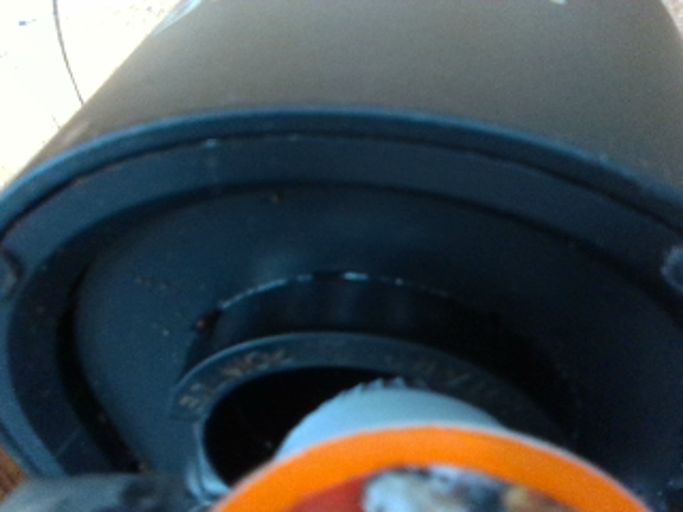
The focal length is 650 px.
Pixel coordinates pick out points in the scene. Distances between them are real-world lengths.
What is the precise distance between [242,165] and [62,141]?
0.021 meters

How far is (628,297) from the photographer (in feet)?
0.243

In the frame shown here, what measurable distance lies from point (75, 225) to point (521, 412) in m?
0.057

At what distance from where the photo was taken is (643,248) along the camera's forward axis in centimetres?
6.0

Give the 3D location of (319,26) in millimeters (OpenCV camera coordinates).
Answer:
(-4, -24, 70)

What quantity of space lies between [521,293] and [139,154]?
0.148 ft

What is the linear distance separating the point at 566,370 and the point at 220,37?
0.195ft

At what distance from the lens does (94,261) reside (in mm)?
83

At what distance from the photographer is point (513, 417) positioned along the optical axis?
81mm

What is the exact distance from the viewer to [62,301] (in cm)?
8.8

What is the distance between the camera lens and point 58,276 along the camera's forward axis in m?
0.081

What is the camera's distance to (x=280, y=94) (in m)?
0.058

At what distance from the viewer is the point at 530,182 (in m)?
0.058

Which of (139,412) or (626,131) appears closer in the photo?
(626,131)

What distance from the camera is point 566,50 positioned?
71mm

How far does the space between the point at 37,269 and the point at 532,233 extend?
0.057m

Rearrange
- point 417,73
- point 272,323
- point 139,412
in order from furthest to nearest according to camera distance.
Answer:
1. point 139,412
2. point 272,323
3. point 417,73

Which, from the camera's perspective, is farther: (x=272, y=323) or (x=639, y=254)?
(x=272, y=323)

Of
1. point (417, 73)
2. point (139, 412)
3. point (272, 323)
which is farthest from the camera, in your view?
point (139, 412)

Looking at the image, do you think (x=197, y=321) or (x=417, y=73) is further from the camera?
(x=197, y=321)

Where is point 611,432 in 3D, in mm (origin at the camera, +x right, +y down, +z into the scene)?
(37, 25, 93)

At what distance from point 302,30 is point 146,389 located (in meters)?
0.064

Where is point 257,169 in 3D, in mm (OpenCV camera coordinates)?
(-9, -8, 61)
